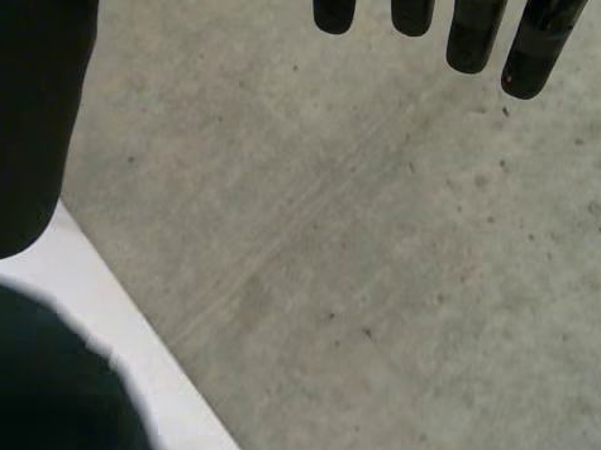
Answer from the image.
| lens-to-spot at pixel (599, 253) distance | 44.5 cm. |
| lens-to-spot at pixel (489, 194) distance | 48.4 cm. |
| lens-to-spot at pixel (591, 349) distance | 42.9 cm. |
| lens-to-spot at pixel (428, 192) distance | 50.1 cm. |
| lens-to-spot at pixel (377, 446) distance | 46.1 cm. |
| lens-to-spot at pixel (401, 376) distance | 46.9 cm. |
